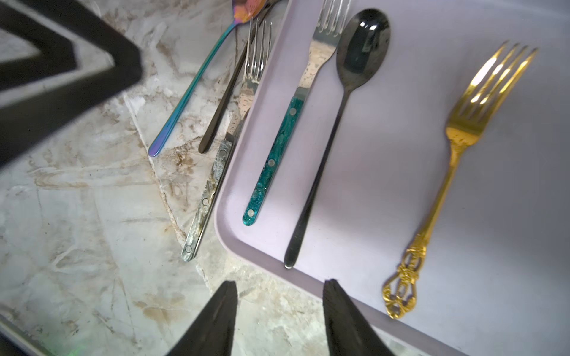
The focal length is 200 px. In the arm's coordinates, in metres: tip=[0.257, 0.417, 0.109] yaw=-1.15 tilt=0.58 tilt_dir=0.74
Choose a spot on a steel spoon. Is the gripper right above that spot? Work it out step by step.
Steel spoon: pixel (365, 39)
Going straight down, the gripper lands at: (300, 247)
Offset right in the picture ≈ 0.053 m
Offset up in the picture ≈ 0.157 m
Picture right, in the arm's axes = (cos(yaw), sin(yaw)) = (cos(-1.15), sin(-1.15)) = (0.408, -0.913)
Picture up, in the arm's axes = (-sin(yaw), cos(yaw)) = (0.913, 0.408)
Move = offset right × picture right + offset up × picture up = 0.053 × (0.408, -0.913) + 0.157 × (0.913, 0.408) = (0.165, 0.016) m
Target = tip + move = (0.257, 0.417) + (0.165, 0.016) = (0.422, 0.433) m
Length of the move = √(0.165² + 0.016²) = 0.166 m
Lined up (within 0.02 m)? 0.166 ≥ 0.02, so no
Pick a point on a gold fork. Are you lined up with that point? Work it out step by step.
Gold fork: pixel (473, 110)
Going straight down, the gripper lands at: (300, 247)
Offset right in the picture ≈ 0.136 m
Offset up in the picture ≈ 0.106 m
Picture right, in the arm's axes = (cos(yaw), sin(yaw)) = (cos(-1.15), sin(-1.15)) = (0.408, -0.913)
Picture up, in the arm's axes = (-sin(yaw), cos(yaw)) = (0.913, 0.408)
Move = offset right × picture right + offset up × picture up = 0.136 × (0.408, -0.913) + 0.106 × (0.913, 0.408) = (0.152, -0.081) m
Target = tip + move = (0.257, 0.417) + (0.152, -0.081) = (0.409, 0.336) m
Length of the move = √(0.152² + (-0.081)²) = 0.172 m
Lined up (within 0.02 m)? 0.172 ≥ 0.02, so no
